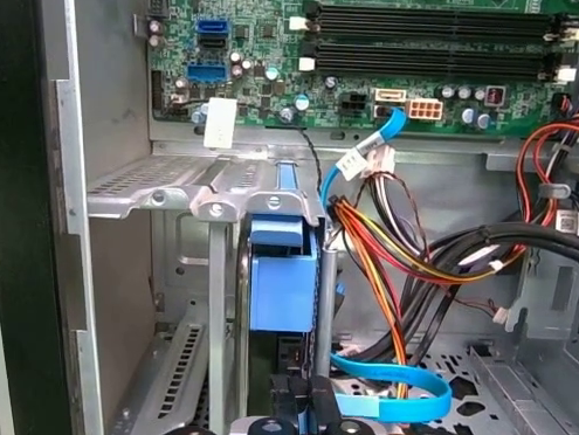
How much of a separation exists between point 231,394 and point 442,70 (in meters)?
0.21

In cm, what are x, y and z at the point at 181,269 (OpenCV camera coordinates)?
(-7.4, 3.5, 31.4)

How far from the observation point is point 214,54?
263mm

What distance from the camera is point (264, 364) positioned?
163 mm

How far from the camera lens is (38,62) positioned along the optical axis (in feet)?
0.39

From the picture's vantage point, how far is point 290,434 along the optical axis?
0.11 m

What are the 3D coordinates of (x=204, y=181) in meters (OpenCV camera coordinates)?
(-0.035, -0.015, 0.187)

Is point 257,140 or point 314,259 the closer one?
point 314,259

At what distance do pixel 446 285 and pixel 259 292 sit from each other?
20.2 cm

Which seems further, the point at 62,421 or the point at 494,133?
the point at 494,133

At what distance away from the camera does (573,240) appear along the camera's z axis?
22.5 cm

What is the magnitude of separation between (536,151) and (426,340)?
13.4cm

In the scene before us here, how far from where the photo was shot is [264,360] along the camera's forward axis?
163 millimetres

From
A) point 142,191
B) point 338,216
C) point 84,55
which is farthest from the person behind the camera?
point 338,216

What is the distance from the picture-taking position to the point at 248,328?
6.18 inches

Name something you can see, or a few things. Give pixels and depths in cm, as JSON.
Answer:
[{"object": "disk", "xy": [282, 282], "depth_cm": 15.1}]

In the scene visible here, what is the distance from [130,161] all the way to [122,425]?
0.439 feet

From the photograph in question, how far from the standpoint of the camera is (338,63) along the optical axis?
0.859 ft
